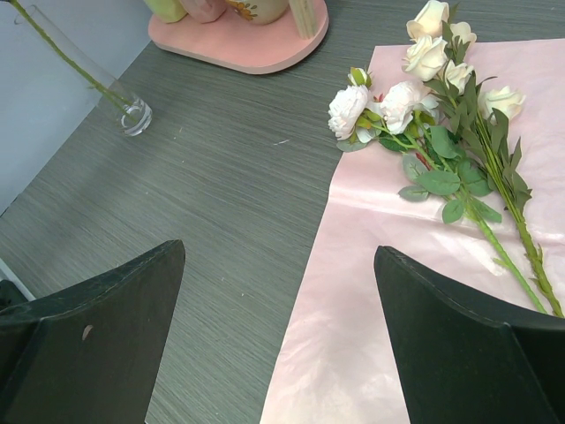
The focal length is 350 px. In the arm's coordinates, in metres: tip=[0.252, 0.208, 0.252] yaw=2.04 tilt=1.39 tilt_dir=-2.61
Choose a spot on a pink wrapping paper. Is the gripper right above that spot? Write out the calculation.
Pink wrapping paper: pixel (334, 375)
Where the gripper would land: (356, 338)
Gap right in the image: about -0.025 m
Gap up in the image: about -0.033 m
Image right, in the arm's axes = (cos(yaw), sin(yaw)) = (cos(2.04), sin(2.04)) = (-0.452, 0.892)
Image up, in the arm's axes = (-sin(yaw), cos(yaw)) = (-0.892, -0.452)
Move = gap right * image right + gap up * image up = -0.025 * (-0.452, 0.892) + (-0.033) * (-0.892, -0.452) = (0.041, -0.007) m
Target = tip + move = (0.252, 0.208) + (0.041, -0.007) = (0.293, 0.201) m
Distance to move = sqrt(0.041^2 + (-0.007)^2) = 0.042 m
Lined up (within 0.02 m)? 0.042 >= 0.02, so no
